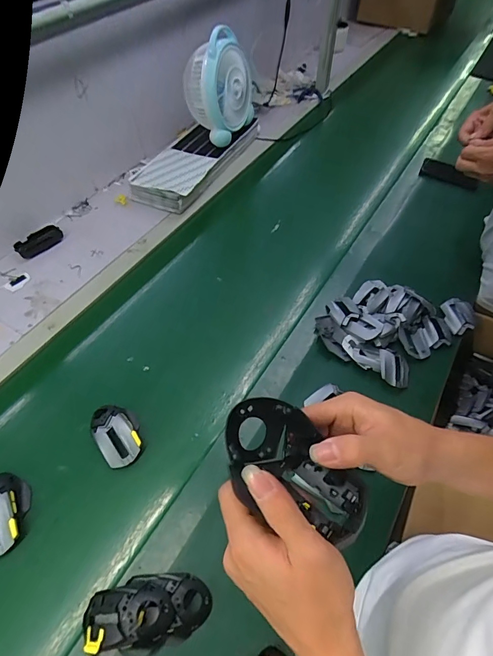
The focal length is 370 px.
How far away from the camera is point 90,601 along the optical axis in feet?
1.62

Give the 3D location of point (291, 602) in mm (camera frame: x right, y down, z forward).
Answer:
(28, 167, 228)

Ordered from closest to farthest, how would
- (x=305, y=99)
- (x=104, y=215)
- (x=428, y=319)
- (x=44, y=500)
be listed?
(x=44, y=500)
(x=428, y=319)
(x=104, y=215)
(x=305, y=99)

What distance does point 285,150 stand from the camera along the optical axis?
1.22 metres

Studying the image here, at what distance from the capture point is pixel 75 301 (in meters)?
0.80

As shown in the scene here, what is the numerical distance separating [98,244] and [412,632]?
899mm

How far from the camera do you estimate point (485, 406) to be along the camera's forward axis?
82.3 cm

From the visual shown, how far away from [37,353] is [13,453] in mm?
185

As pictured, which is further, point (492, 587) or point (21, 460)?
point (21, 460)

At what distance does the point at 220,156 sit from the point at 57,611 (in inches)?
40.32

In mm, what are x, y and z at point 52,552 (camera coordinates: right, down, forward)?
(-279, 324, 538)

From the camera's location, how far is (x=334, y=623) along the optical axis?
22.5cm

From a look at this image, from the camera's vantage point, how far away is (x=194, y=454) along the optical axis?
2.031ft

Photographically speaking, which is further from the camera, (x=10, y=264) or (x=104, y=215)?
(x=104, y=215)

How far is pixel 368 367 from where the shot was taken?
0.70 m

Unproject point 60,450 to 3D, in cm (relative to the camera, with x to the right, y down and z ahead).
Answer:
(-30.6, 20.2, 61.5)

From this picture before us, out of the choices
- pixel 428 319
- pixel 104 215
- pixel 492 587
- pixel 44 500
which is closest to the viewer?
pixel 492 587

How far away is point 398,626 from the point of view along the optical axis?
1.088ft

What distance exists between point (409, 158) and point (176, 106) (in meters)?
0.73

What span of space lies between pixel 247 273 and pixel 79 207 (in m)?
0.47

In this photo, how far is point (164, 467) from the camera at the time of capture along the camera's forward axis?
23.75 inches

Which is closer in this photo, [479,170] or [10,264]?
[479,170]

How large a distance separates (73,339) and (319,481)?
606 millimetres
